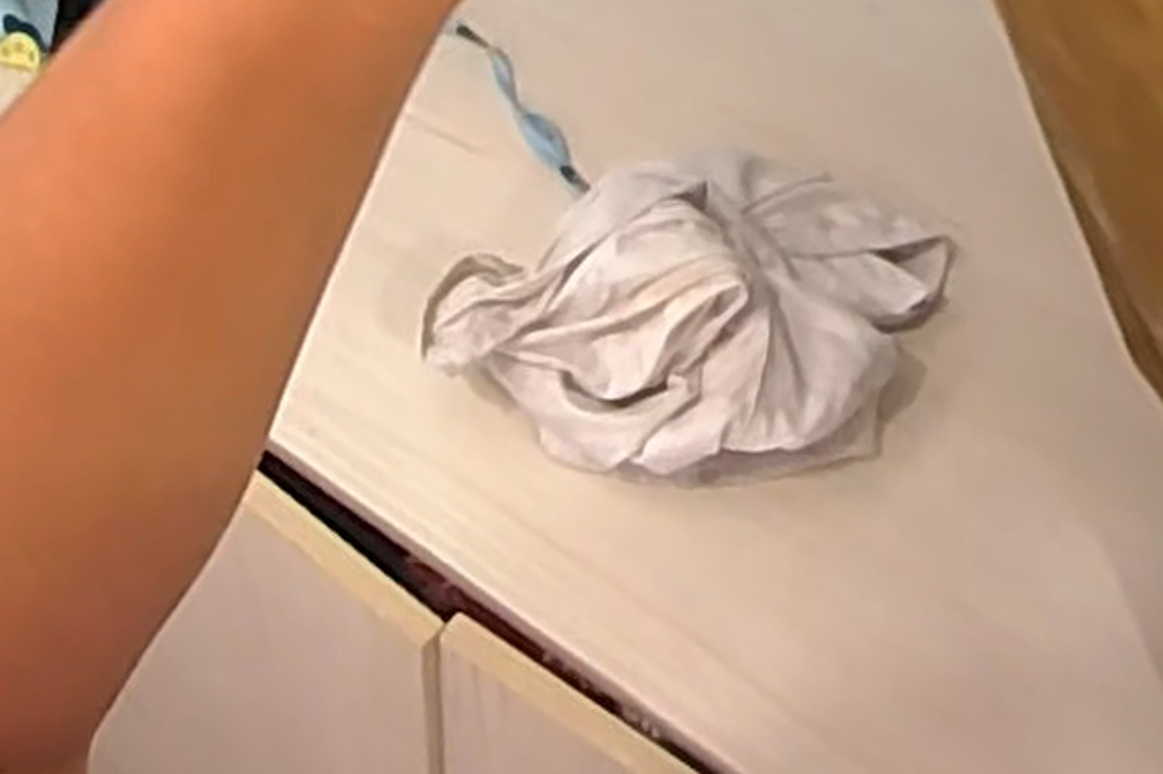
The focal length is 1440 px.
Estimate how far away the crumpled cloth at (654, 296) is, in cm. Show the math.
Edges: (426, 306), (938, 306)
Real span ≈ 26.3 cm
Span in the image = 938 - 426 = 512 px
Distance from the camera = focal length * real span / span in the image = 1440 * 26.3 / 512 = 74.0 cm
